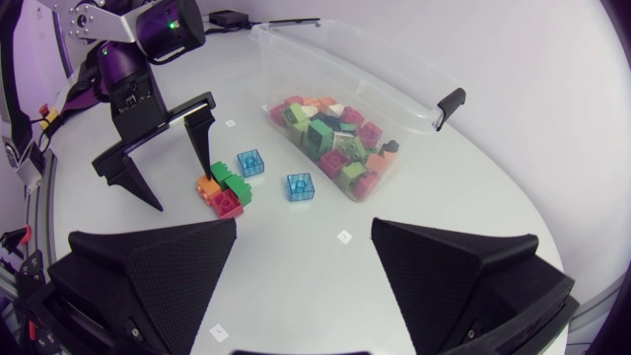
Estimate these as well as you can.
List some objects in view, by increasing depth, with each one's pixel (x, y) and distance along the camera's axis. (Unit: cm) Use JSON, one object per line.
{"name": "clear plastic container", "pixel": [354, 102], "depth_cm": 21.6}
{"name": "red toy brick", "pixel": [369, 134], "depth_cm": 22.6}
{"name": "red toy brick", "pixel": [349, 114], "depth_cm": 23.3}
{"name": "orange toy brick", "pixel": [376, 163], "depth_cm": 24.1}
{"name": "orange toy brick", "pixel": [323, 103], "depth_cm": 25.7}
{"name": "lime green toy brick", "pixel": [353, 149], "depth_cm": 26.0}
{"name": "orange toy brick", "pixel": [206, 188], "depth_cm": 26.2}
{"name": "lime green toy brick", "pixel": [242, 189], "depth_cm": 26.9}
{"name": "red toy brick", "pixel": [226, 204], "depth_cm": 27.0}
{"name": "red toy brick", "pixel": [365, 183], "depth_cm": 27.6}
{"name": "lime green toy brick", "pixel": [220, 173], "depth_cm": 28.1}
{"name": "lime green toy brick", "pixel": [349, 174], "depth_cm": 29.0}
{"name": "blue translucent toy brick", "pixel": [300, 186], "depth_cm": 29.6}
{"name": "lime green toy brick", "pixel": [318, 140], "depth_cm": 30.7}
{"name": "red toy brick", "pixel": [331, 162], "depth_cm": 31.0}
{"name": "blue translucent toy brick", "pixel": [250, 162], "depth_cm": 31.3}
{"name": "lime green toy brick", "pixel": [294, 113], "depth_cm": 32.4}
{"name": "lime green toy brick", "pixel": [298, 131], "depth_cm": 33.9}
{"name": "red toy brick", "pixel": [276, 111], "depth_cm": 36.3}

